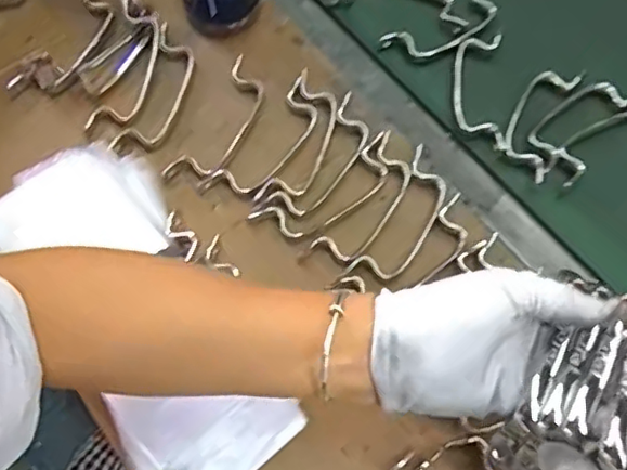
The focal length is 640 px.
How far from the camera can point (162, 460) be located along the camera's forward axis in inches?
16.22

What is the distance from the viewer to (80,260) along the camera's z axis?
342 millimetres

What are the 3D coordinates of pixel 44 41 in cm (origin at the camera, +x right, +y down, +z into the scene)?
(-24.0, -17.3, 56.1)

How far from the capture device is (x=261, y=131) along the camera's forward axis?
530 mm

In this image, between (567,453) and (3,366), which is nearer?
(3,366)

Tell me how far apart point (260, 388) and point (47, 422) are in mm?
304

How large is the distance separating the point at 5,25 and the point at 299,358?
1.432 ft

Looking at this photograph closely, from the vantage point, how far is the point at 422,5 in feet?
1.89

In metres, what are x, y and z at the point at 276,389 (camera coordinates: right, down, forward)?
(-0.019, 0.081, 0.339)

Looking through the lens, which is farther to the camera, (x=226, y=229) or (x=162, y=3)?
(x=162, y=3)

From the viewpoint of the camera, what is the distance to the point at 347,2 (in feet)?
1.92

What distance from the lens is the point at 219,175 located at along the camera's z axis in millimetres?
502

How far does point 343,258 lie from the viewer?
1.580 ft

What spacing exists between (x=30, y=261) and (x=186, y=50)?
0.27 m

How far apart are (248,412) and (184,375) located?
0.356 ft

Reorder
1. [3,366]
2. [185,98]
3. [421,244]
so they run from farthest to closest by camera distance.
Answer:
1. [185,98]
2. [421,244]
3. [3,366]

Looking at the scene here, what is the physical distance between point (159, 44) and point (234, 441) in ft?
1.08

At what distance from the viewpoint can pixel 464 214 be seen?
50.9 cm

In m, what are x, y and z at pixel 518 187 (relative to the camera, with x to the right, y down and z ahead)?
(0.166, -0.039, 0.528)

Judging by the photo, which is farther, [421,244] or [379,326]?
[421,244]

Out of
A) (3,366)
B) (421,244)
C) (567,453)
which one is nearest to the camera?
(3,366)

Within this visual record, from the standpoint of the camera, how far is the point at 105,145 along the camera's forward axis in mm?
507

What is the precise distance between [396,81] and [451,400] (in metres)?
0.31
